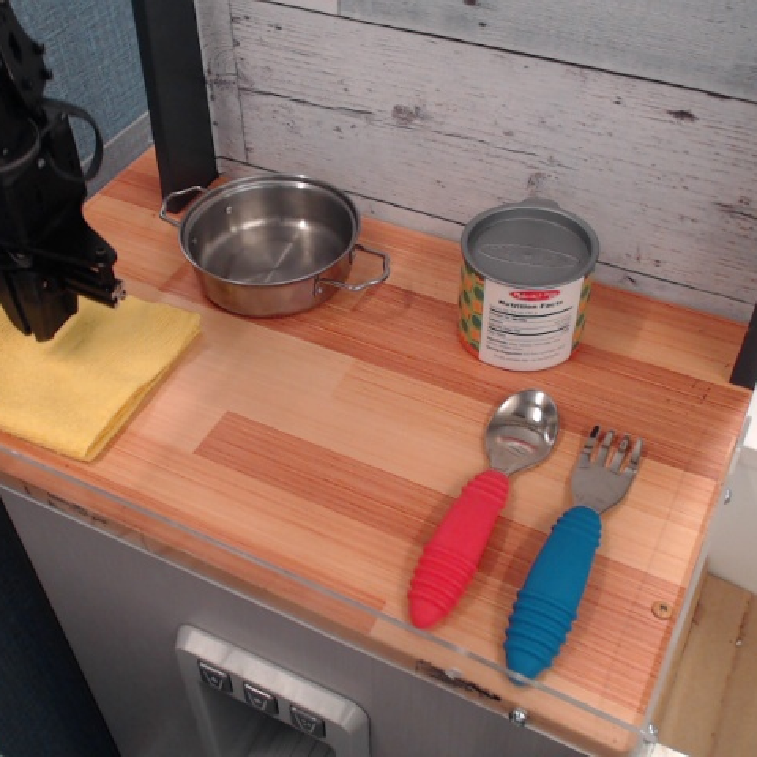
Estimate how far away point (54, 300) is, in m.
0.45
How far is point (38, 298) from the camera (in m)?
0.45
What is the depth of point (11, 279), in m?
0.46
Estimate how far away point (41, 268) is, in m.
0.44
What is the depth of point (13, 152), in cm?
39.6
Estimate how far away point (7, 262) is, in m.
0.45
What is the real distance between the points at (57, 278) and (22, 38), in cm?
11.1
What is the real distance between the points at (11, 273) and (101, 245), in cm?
5.9
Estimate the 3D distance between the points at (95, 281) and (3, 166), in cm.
6.8
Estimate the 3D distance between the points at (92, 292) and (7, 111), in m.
0.09
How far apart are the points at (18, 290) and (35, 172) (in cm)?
7.3
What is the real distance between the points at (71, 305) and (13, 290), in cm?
3.0
